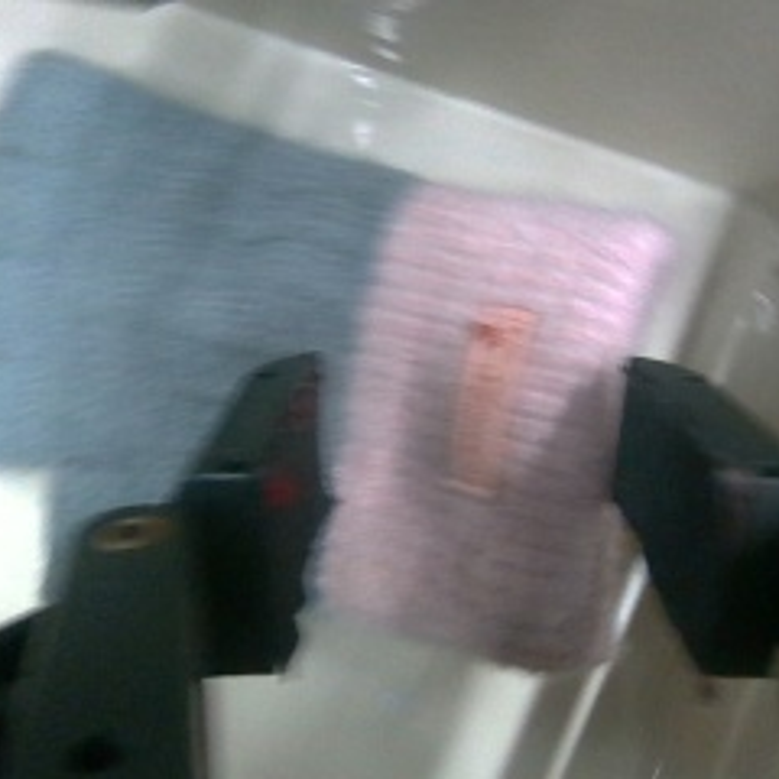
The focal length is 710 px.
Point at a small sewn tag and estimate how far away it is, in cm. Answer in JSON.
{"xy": [504, 326], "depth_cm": 12.8}
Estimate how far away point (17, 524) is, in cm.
17.2
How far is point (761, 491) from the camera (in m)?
0.071
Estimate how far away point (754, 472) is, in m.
0.073
